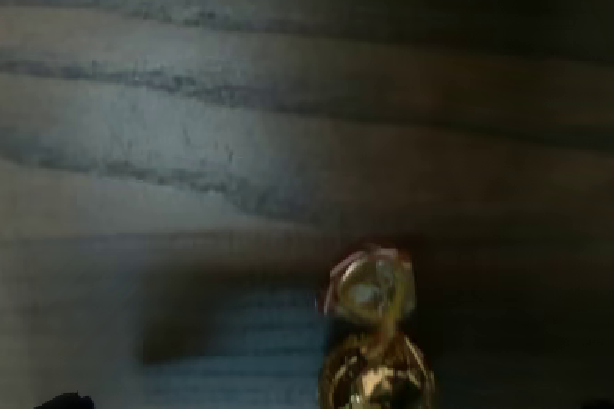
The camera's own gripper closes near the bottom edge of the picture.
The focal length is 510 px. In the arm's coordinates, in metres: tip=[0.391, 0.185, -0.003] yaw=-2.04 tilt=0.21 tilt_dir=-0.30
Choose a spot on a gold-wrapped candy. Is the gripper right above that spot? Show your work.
Gold-wrapped candy: pixel (375, 378)
Going straight down, the gripper lands at: (341, 399)
Error right in the image ≈ 0.006 m
Error up in the image ≈ 0.005 m
Image right, in the arm's axes = (cos(yaw), sin(yaw)) = (cos(-2.04), sin(-2.04)) = (-0.452, -0.892)
Image up, in the arm's axes = (-sin(yaw), cos(yaw)) = (0.892, -0.452)
Move = error right × image right + error up × image up = 0.006 × (-0.452, -0.892) + 0.005 × (0.892, -0.452) = (0.002, -0.008) m
New position = tip + move = (0.391, 0.185) + (0.002, -0.008) = (0.393, 0.177) m
Distance to move = √(0.002² + (-0.008)²) = 0.008 m
Lined up (within 0.02 m)? 0.008 < 0.02, so yes
